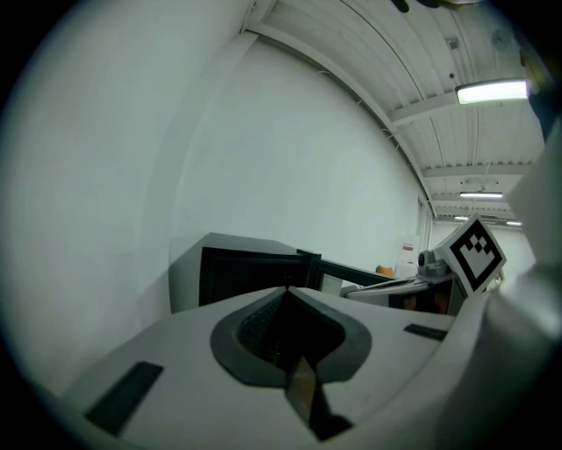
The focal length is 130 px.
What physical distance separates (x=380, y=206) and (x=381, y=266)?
76.1 centimetres

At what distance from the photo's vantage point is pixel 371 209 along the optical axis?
1251 millimetres

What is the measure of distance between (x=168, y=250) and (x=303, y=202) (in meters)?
0.802

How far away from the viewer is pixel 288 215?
0.819 metres

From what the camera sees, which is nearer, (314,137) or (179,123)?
(179,123)

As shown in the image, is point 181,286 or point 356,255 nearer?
point 181,286

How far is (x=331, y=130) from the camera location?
0.947 metres

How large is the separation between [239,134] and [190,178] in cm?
36.1

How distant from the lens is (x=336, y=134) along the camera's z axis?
97.5 cm

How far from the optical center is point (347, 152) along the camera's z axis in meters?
1.042

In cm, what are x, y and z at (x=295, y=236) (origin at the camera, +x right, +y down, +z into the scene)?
(8.0, 8.7, 85.0)

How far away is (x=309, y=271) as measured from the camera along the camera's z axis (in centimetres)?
44.8

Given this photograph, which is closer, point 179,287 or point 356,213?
point 179,287

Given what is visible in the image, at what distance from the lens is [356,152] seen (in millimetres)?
1110

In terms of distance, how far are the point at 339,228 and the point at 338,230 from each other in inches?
0.69

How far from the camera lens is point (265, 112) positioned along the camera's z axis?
0.695m

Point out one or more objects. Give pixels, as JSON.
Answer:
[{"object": "fridge", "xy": [249, 272]}]

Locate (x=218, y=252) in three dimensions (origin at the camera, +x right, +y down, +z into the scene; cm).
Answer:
(-17.6, 7.9, 33.3)
